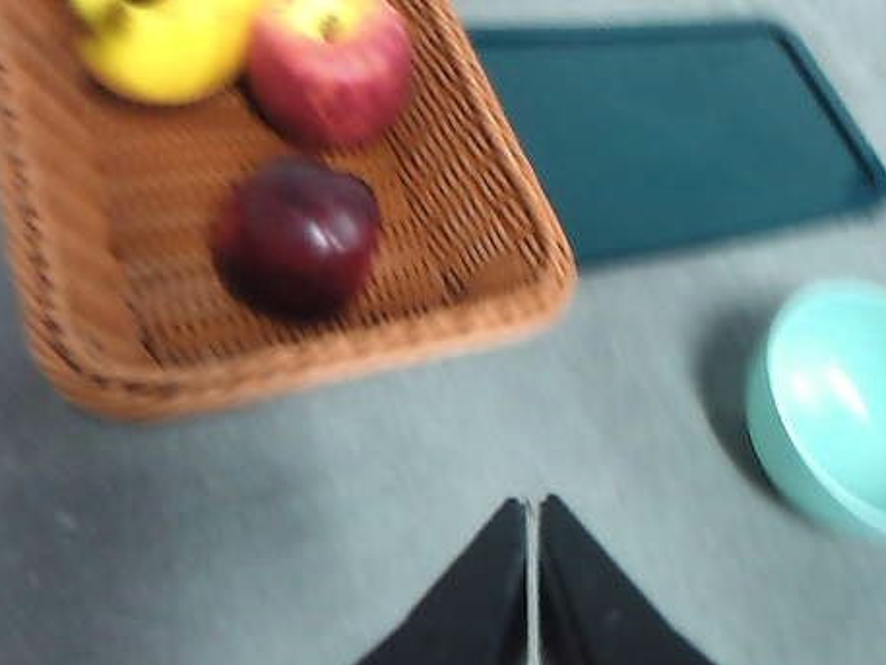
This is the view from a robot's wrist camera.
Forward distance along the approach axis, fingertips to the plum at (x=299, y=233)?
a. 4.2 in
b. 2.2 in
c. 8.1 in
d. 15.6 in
c.
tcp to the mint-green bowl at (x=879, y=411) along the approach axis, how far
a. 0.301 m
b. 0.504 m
a.
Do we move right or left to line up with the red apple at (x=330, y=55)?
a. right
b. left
b.
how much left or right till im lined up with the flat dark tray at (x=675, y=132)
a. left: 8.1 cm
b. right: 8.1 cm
b.
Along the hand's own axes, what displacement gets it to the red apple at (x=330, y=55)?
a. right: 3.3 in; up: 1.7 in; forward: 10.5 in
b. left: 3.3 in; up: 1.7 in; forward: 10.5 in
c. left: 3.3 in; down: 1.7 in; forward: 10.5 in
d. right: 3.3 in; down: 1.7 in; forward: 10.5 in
b.
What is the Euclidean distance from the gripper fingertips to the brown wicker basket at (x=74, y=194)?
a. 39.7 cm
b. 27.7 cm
b.
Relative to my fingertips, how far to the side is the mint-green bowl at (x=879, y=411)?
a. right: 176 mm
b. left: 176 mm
a.
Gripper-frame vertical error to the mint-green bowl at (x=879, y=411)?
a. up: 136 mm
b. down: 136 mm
b.
